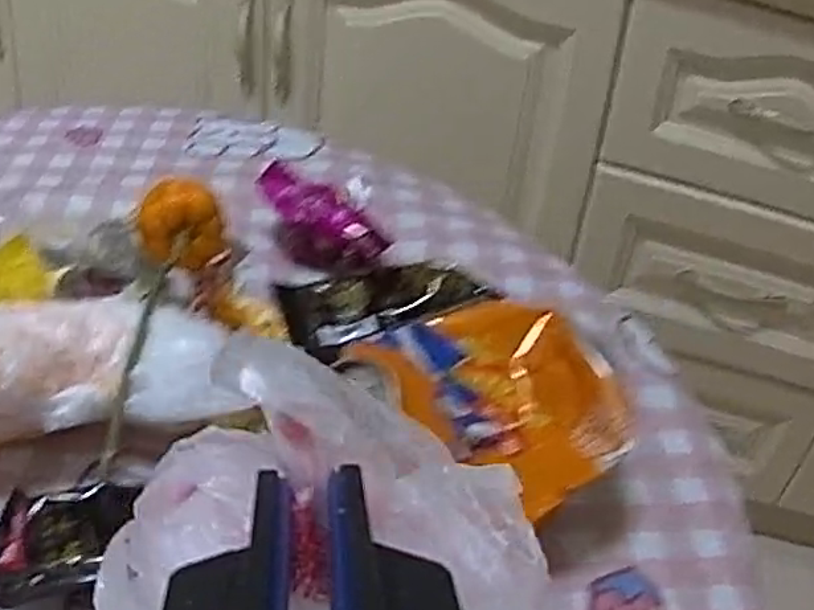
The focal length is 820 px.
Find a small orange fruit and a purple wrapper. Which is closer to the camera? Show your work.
Small orange fruit: at (175, 220), depth ≈ 31.2 cm
Purple wrapper: at (320, 220), depth ≈ 35.5 cm
Comparison: 31.2 < 35.5
Closer to the camera: small orange fruit
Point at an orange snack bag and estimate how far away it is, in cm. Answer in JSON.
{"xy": [506, 385], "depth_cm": 28.0}
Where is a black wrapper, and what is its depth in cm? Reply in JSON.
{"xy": [53, 537], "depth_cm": 22.2}
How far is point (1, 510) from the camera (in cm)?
23.5
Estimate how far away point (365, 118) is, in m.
0.953
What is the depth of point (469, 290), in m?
0.336
